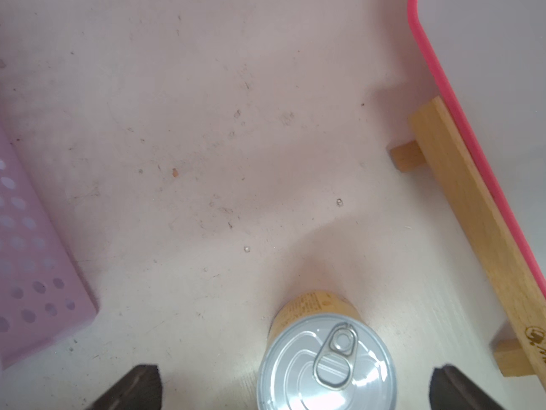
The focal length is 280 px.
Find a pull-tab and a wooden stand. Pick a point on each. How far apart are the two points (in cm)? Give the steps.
Pull-tab: pixel (337, 352), depth ≈ 15.6 cm
Wooden stand: pixel (539, 354), depth ≈ 16.0 cm
Difference in the image plane ≈ 11.5 cm
Depth difference = 16.0 − 15.6 = 0.4 cm
Total distance = √(difference in the image plane² + depth difference²) = √(11.5² + 0.4²) = 11.5 cm
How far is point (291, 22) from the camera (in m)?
0.225
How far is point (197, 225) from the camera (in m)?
0.217
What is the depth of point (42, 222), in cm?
20.2
